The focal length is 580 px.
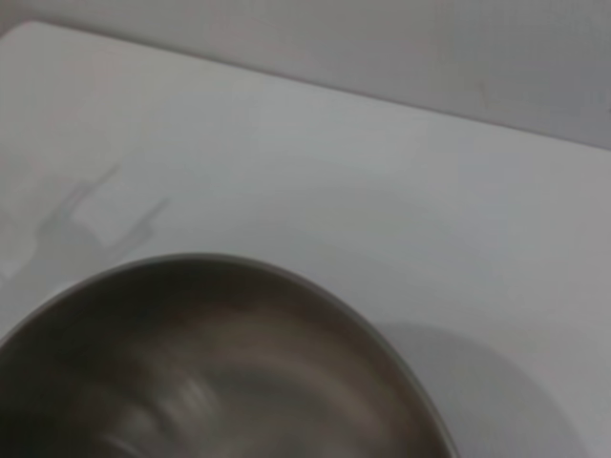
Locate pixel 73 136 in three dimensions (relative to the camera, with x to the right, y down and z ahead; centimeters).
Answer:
(-21.1, -8.3, 51.6)

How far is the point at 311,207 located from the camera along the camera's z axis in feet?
1.367

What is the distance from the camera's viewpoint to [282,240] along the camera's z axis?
0.407 m

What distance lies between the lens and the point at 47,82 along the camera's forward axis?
22.52 inches

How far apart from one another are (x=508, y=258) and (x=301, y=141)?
182 millimetres

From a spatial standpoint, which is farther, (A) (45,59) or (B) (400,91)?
(A) (45,59)

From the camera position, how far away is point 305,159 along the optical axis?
444 millimetres

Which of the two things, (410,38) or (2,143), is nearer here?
(410,38)

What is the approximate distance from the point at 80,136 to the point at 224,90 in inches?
5.27

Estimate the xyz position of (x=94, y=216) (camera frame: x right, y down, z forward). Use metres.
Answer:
(-0.170, -0.011, 0.456)

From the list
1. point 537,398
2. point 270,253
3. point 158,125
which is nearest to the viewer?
point 537,398

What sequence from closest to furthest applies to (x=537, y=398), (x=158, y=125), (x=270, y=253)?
(x=537, y=398) < (x=270, y=253) < (x=158, y=125)

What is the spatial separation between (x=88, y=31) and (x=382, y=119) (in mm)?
347

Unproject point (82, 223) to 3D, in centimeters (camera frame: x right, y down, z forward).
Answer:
(-17.9, -0.5, 45.4)

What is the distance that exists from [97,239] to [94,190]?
0.053 metres

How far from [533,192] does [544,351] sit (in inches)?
4.39

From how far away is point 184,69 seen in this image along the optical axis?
53.7cm

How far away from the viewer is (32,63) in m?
0.596

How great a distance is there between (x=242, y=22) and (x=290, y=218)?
18.8 cm

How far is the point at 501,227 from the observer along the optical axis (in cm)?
37.6

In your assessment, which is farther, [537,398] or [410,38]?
[410,38]

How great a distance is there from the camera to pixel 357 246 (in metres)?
0.392

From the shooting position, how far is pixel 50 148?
514 mm
